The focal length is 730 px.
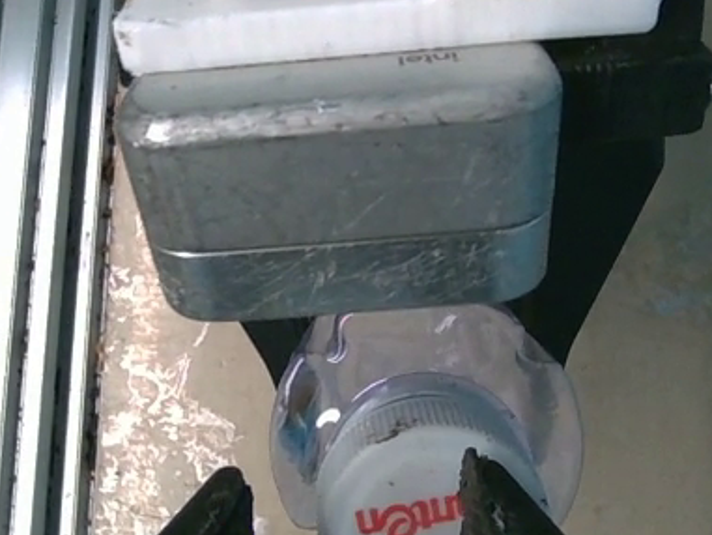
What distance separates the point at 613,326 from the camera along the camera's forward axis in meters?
0.325

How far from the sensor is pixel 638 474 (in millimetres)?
314

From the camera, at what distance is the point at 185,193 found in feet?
0.218

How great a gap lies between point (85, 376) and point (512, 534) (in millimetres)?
303

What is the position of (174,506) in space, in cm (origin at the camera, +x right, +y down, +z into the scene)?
(-8.0, 10.6, 32.5)

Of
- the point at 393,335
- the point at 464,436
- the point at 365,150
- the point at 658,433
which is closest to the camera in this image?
the point at 365,150

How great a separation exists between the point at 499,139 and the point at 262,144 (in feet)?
0.068

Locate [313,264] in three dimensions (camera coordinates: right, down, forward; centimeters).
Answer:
(-0.4, 0.0, 7.1)

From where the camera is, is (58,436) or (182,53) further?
(58,436)

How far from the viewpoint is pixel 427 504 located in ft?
0.319

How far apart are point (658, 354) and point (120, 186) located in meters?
0.259

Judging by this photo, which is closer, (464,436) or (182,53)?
(182,53)

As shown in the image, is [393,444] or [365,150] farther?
[393,444]

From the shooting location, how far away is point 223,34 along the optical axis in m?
0.068

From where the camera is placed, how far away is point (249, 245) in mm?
70

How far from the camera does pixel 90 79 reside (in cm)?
36.9

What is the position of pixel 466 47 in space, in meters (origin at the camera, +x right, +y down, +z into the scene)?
(0.010, -0.021, 0.069)

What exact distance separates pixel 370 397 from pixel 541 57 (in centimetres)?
5.9

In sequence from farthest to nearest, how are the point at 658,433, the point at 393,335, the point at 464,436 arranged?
the point at 658,433
the point at 393,335
the point at 464,436

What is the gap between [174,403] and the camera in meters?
0.333

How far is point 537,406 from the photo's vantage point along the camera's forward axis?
123mm

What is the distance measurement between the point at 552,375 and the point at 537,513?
0.051 meters

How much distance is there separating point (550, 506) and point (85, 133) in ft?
1.023
